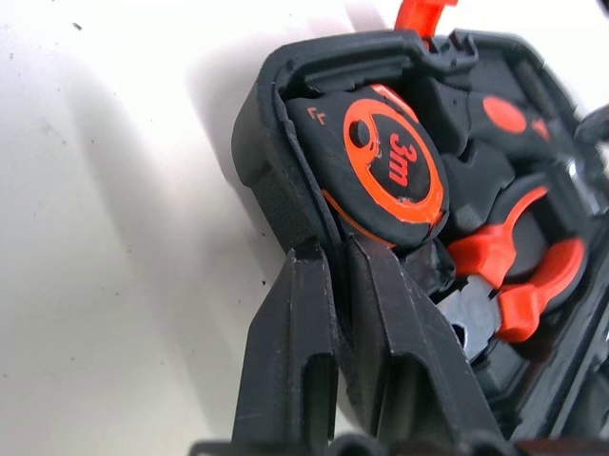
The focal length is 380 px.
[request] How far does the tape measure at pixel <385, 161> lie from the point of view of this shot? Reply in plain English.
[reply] 4.4 inches.
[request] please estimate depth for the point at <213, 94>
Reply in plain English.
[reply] The camera is 4.8 inches from the point at <213, 94>.
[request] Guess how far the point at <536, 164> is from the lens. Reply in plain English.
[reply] It's about 6.3 inches away.
